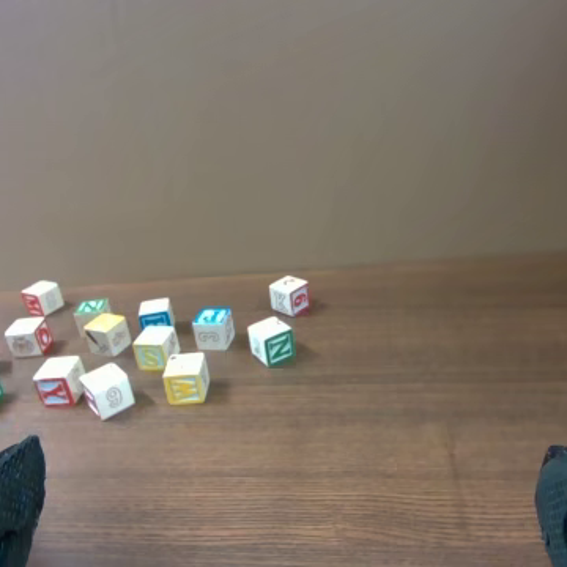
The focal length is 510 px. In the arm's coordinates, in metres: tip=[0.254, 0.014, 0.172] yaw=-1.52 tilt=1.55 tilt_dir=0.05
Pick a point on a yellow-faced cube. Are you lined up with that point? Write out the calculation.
Yellow-faced cube: at (186, 375)
Spot straight below the gripper: below the image
Error right in the image ≈ -0.101 m
Error up in the image ≈ 0.264 m
Image right, in the arm's axes = (cos(yaw), sin(yaw)) = (cos(-1.52), sin(-1.52)) = (0.051, -0.999)
Image up, in the arm's axes = (-sin(yaw), cos(yaw)) = (0.999, 0.051)
Move = error right × image right + error up × image up = -0.101 × (0.051, -0.999) + 0.264 × (0.999, 0.051) = (0.259, 0.114) m
New position = tip + move = (0.254, 0.014) + (0.259, 0.114) = (0.513, 0.128) m
Distance to move = √(0.259² + 0.114²) = 0.283 m
Lined up (within 0.02 m)? 0.283 ≥ 0.02, so no
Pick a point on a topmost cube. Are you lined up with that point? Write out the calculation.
Topmost cube: at (290, 290)
Spot straight below the gripper: below the image
Error right in the image ≈ -0.019 m
Error up in the image ≈ 0.400 m
Image right, in the arm's axes = (cos(yaw), sin(yaw)) = (cos(-1.52), sin(-1.52)) = (0.051, -0.999)
Image up, in the arm's axes = (-sin(yaw), cos(yaw)) = (0.999, 0.051)
Move = error right × image right + error up × image up = -0.019 × (0.051, -0.999) + 0.400 × (0.999, 0.051) = (0.399, 0.039) m
New position = tip + move = (0.254, 0.014) + (0.399, 0.039) = (0.653, 0.053) m
Distance to move = √(0.399² + 0.039²) = 0.401 m
Lined up (within 0.02 m)? 0.401 ≥ 0.02, so no
